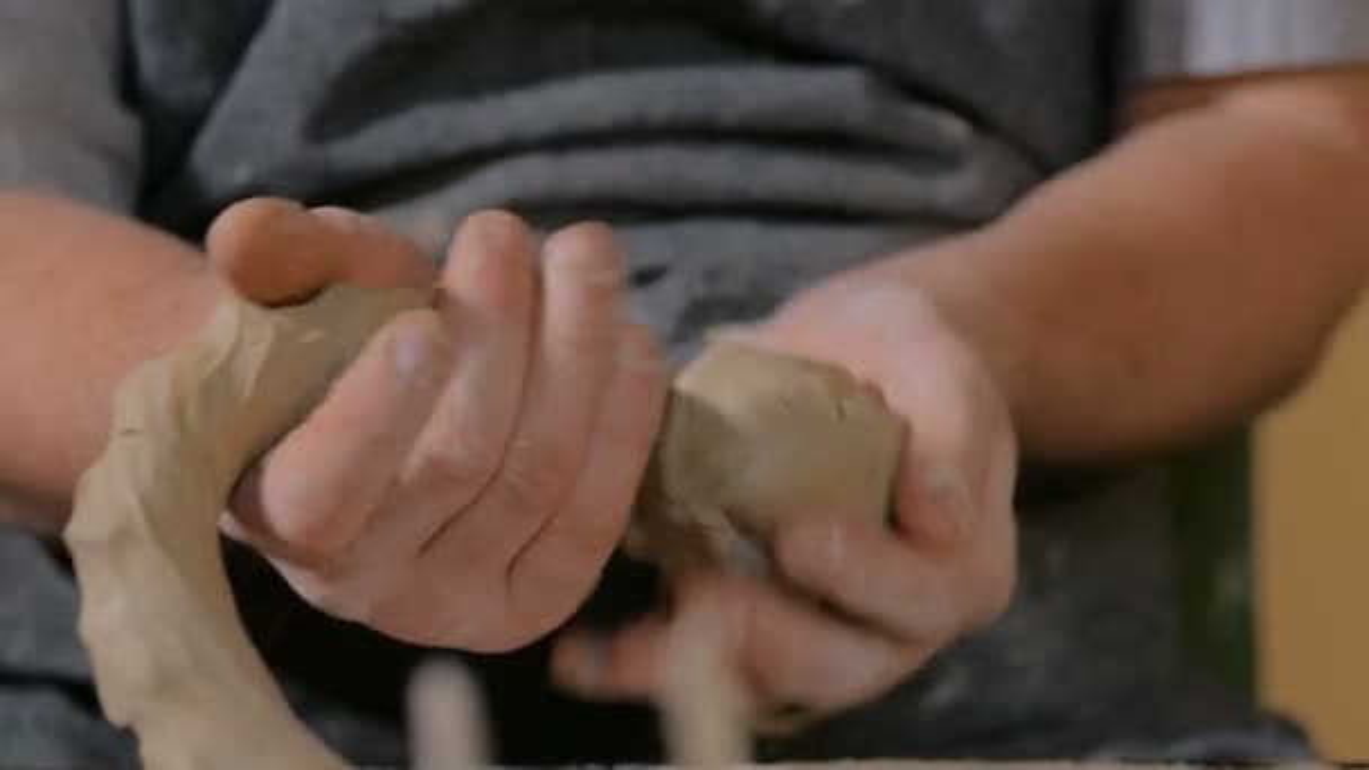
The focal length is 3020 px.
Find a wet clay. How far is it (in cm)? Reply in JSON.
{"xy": [759, 458], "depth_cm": 82.6}
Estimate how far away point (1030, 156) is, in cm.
113.2
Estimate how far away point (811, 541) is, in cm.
83.0
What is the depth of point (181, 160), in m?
1.10
